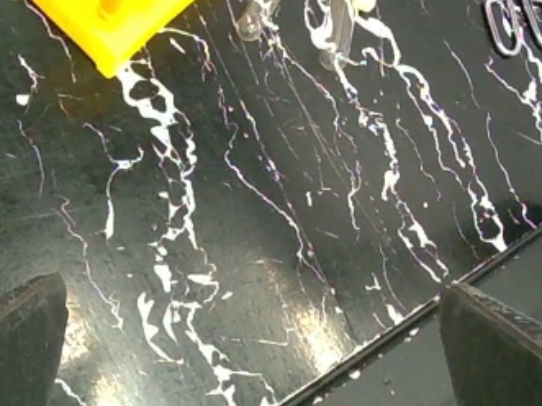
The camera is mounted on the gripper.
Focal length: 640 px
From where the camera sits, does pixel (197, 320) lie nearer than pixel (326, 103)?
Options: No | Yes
Yes
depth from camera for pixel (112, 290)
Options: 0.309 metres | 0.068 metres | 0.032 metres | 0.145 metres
0.309 metres
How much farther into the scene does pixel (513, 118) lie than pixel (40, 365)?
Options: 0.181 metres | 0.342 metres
0.342 metres
